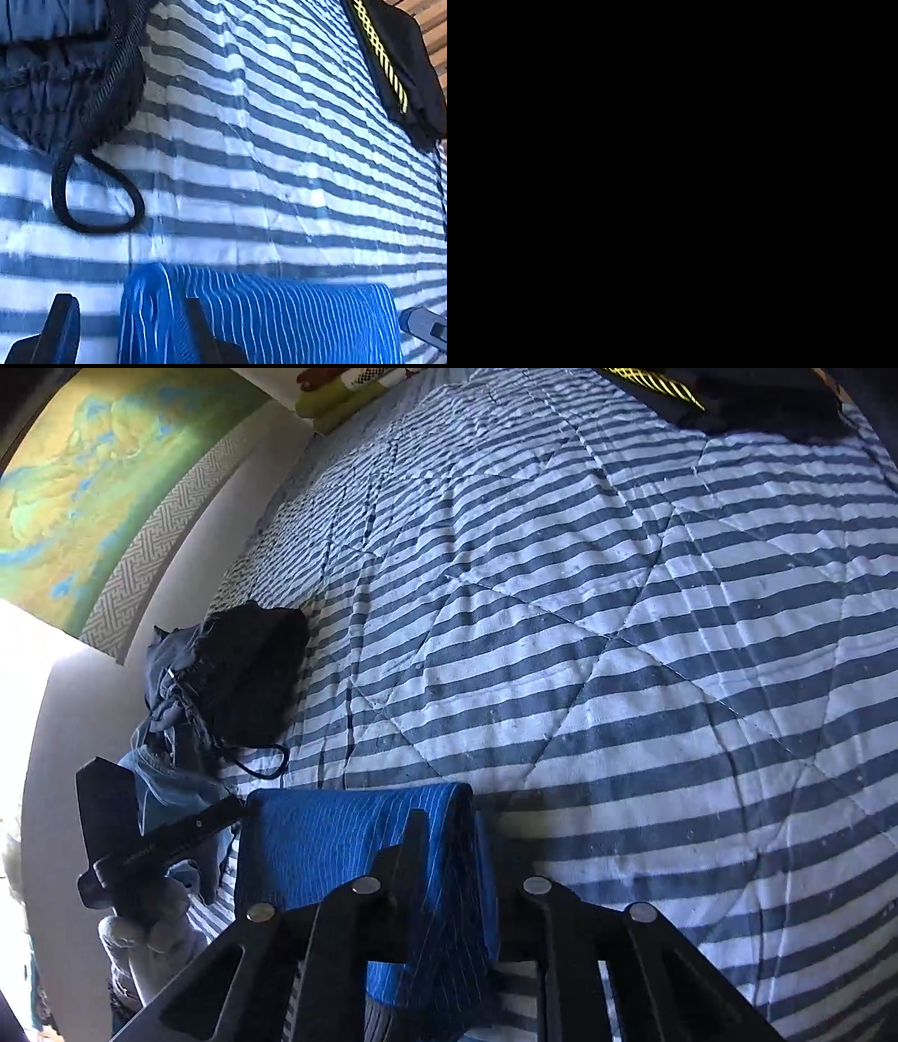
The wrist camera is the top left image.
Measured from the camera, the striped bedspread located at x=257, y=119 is 24cm away.
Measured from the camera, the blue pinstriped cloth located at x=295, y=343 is 17cm away.
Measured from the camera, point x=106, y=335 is 13cm away.
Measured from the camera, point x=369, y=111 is 40cm away.
